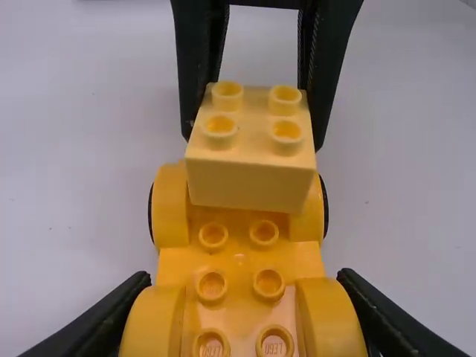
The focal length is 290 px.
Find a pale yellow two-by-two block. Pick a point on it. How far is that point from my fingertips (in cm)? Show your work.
Where the fingertips would meet: at (245, 286), depth ≈ 9.5 cm
Pale yellow two-by-two block: at (251, 175), depth ≈ 7.5 cm
Forward = object depth − fingertip depth = 7.5 − 9.5 = -2.0 cm
Right of the fingertips ≈ 0.1 cm
Down from the fingertips ≈ -3.6 cm
Total distance = √(forward² + right² + down²) = √((-2.0)² + 0.1² + (-3.6)²) = 4.1 cm
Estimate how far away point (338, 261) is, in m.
0.11
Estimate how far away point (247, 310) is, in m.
0.08
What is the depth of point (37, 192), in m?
0.14
